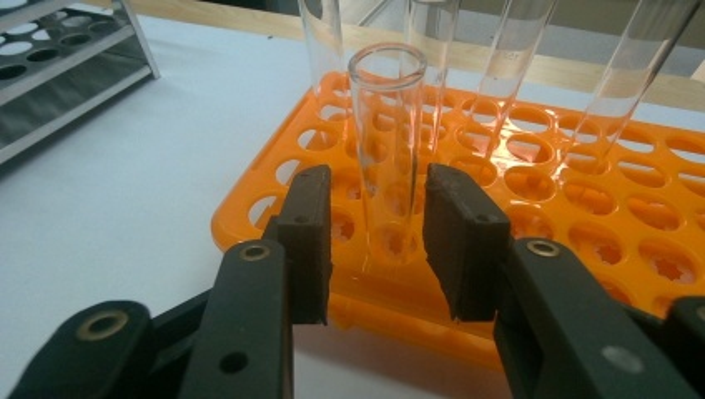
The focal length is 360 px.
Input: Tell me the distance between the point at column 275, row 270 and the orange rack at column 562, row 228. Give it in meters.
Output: 0.11 meters.
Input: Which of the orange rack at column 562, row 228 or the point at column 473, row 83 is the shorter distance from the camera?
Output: The orange rack at column 562, row 228.
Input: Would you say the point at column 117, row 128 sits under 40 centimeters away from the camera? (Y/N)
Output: Y.
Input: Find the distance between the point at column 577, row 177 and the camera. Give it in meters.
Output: 0.14 meters.
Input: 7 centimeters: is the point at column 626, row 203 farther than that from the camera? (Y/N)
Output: Y.
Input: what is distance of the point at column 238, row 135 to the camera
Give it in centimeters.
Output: 24 centimeters.
